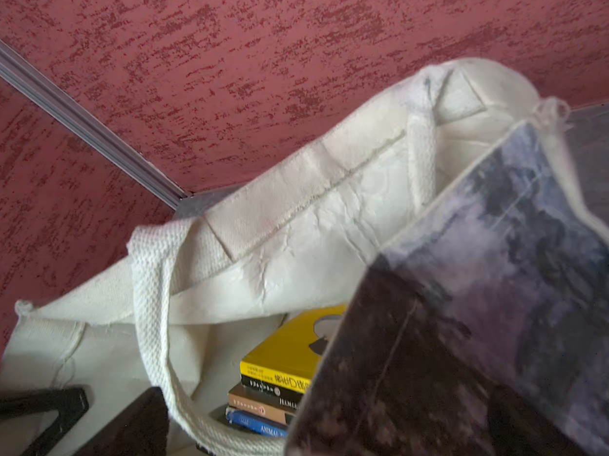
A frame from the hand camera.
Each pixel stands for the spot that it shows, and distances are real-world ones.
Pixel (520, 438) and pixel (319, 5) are 43 centimetres apart.
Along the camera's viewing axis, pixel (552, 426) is 7 centimetres out.
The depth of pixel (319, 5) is 39 centimetres.
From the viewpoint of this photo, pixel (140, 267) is 15 centimetres away.
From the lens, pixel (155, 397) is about 9 centimetres away.
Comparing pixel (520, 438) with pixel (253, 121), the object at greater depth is pixel (253, 121).
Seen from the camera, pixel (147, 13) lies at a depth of 45 centimetres.
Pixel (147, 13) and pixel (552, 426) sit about 56 centimetres from each other.
